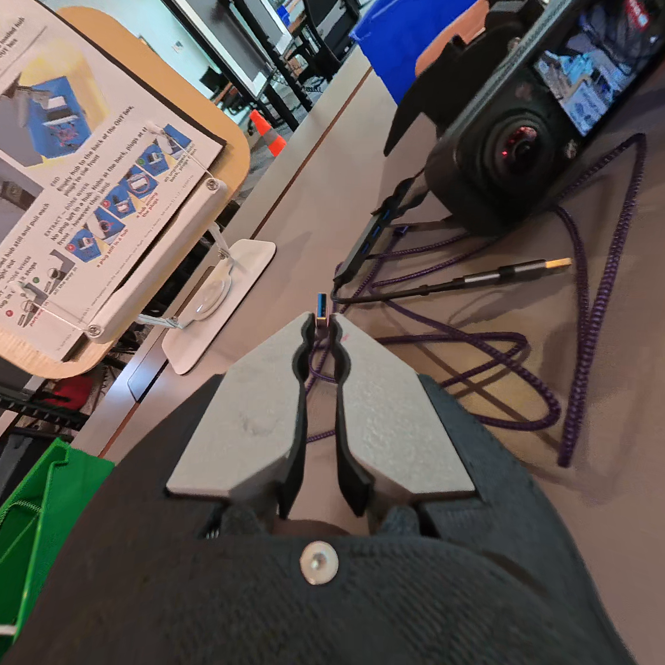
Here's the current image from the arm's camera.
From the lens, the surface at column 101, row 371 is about 316.7cm away.
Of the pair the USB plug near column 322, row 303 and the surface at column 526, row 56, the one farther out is the USB plug near column 322, row 303.
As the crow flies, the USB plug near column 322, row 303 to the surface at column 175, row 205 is 26.8cm.
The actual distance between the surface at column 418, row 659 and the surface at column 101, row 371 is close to 397.8cm.
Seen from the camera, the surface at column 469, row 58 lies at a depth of 15.8cm.
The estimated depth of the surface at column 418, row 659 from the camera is 3.9cm.
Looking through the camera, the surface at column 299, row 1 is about 256.4cm away.
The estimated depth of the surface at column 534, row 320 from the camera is 17.9cm.
